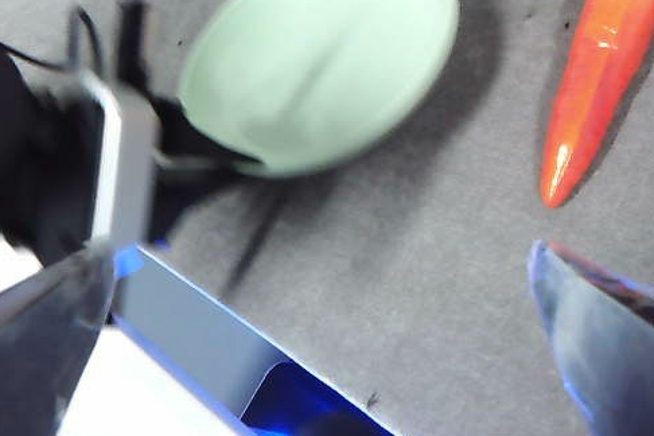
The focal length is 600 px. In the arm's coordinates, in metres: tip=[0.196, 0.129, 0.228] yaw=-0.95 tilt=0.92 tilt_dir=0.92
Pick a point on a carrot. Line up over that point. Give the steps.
Carrot: pixel (626, 2)
Going straight down, the gripper lands at: (476, 381)
Offset right in the picture ≈ 0.104 m
Offset up in the picture ≈ 0.179 m
Picture right, in the arm's axes = (cos(yaw), sin(yaw)) = (cos(-0.95), sin(-0.95)) = (0.582, -0.813)
Picture up, in the arm's axes = (-sin(yaw), cos(yaw)) = (0.813, 0.582)
Move = offset right × picture right + offset up × picture up = 0.104 × (0.582, -0.813) + 0.179 × (0.813, 0.582) = (0.206, 0.020) m
Target = tip + move = (0.196, 0.129) + (0.206, 0.020) = (0.402, 0.149) m
Length of the move = √(0.206² + 0.020²) = 0.207 m
Lined up to begin with (within 0.02 m)? 0.207 ≥ 0.02, so no
